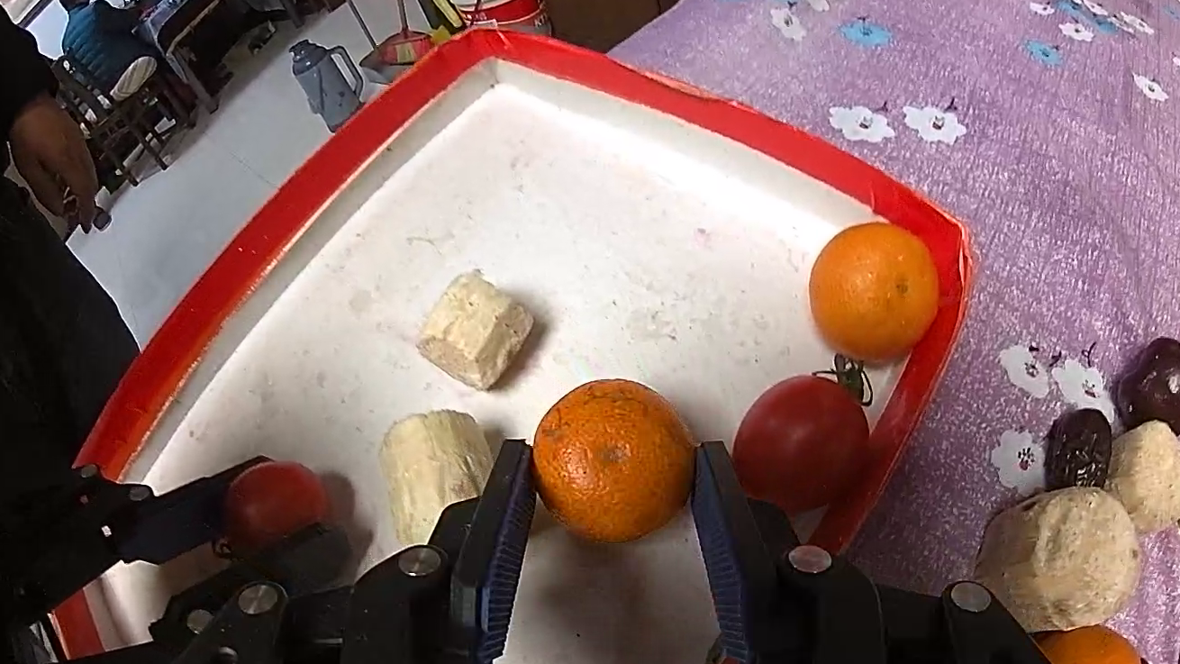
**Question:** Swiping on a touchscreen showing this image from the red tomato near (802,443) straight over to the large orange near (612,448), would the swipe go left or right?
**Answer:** Left

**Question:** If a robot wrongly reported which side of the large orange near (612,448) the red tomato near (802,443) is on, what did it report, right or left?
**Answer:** Left

